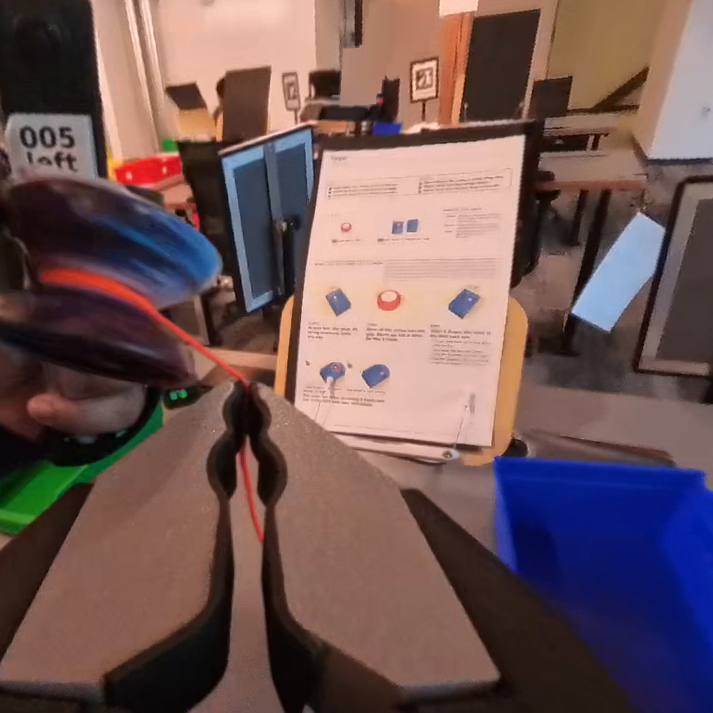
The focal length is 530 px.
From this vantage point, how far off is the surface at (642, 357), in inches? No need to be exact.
42 inches
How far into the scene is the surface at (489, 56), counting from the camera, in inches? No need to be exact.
117 inches
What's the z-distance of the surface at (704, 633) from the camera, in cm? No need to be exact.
58 centimeters
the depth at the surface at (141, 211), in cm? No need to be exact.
11 centimeters
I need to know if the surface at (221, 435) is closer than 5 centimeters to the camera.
no
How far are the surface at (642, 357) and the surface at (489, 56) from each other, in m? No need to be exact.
2.36 meters
